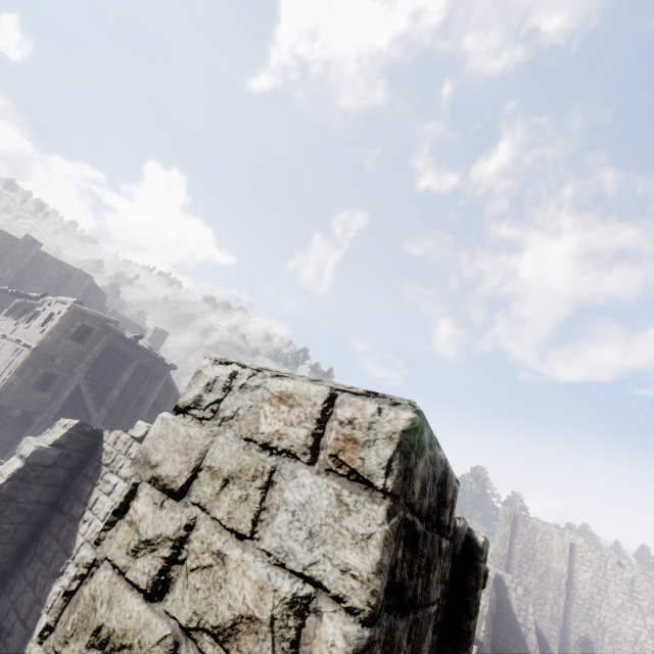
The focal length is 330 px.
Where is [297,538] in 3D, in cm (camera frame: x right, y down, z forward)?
(-10, 74, 115)

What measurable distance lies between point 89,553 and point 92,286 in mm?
35956

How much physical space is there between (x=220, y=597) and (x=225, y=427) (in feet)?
2.07

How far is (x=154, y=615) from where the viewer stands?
1202 mm

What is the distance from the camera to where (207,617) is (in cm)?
113

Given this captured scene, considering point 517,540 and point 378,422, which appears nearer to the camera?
point 378,422

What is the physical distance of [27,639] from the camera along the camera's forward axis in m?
7.15

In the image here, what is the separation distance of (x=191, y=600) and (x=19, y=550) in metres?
11.5

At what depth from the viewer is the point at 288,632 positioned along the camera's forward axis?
3.32 feet

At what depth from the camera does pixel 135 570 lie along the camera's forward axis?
1.33 meters

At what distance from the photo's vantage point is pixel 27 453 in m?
8.52

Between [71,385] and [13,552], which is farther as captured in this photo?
[71,385]

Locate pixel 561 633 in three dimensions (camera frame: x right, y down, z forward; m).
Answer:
(21.33, 27.83, 29.73)

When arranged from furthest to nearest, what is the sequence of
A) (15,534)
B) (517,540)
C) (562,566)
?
(517,540) → (562,566) → (15,534)

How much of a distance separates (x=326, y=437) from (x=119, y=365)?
24055 millimetres

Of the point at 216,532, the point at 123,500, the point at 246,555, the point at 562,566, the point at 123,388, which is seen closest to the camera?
the point at 246,555

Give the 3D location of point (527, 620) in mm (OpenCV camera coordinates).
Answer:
(15073, 22054, 24547)

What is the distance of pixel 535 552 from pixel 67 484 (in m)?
42.1

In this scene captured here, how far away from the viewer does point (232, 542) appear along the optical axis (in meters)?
1.24

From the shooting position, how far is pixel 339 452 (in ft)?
4.14

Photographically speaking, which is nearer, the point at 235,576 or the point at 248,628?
the point at 248,628

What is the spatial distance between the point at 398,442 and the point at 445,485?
0.78 meters

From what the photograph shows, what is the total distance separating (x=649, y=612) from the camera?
1345 inches
